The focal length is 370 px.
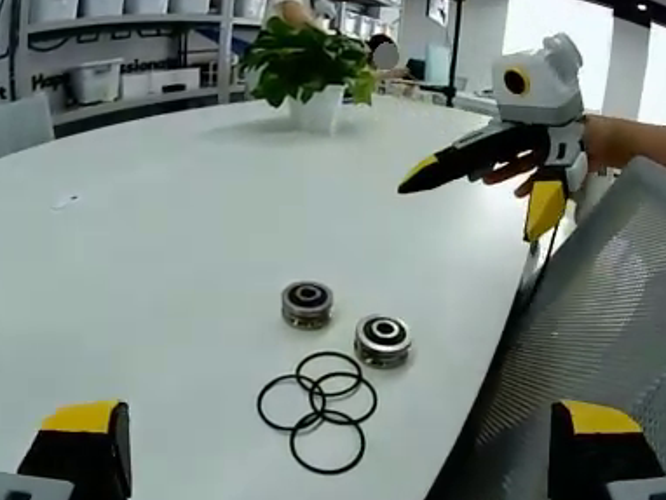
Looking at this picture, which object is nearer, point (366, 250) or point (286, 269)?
point (286, 269)

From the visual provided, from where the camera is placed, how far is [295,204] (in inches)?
19.74

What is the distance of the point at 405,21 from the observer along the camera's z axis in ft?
17.118

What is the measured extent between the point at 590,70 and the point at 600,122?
5859 mm

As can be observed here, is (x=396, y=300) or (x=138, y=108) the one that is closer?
(x=396, y=300)

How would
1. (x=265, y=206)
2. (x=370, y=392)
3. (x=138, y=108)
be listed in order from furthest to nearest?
(x=138, y=108)
(x=265, y=206)
(x=370, y=392)

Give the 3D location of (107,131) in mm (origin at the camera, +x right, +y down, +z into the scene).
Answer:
(-684, -348, 917)

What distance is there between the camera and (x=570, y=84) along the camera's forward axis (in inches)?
9.37

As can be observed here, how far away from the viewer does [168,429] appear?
19.2 cm

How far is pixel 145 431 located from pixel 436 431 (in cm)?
18.2

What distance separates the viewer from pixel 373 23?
375.2 centimetres

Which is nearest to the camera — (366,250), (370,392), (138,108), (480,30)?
(370,392)

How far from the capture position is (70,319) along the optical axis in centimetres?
26.0

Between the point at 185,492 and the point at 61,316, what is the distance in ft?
0.667

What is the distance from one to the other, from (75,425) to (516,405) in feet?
0.821

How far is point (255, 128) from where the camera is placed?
0.952m

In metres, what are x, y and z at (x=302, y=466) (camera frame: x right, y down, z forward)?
(-0.019, 0.122, 0.183)

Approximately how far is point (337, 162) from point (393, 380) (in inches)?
20.45

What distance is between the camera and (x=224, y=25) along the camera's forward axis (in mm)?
2167

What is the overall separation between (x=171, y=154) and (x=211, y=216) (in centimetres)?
34.1

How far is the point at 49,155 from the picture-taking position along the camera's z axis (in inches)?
27.56

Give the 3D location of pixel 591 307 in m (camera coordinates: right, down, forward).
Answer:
(0.190, 0.044, 0.221)
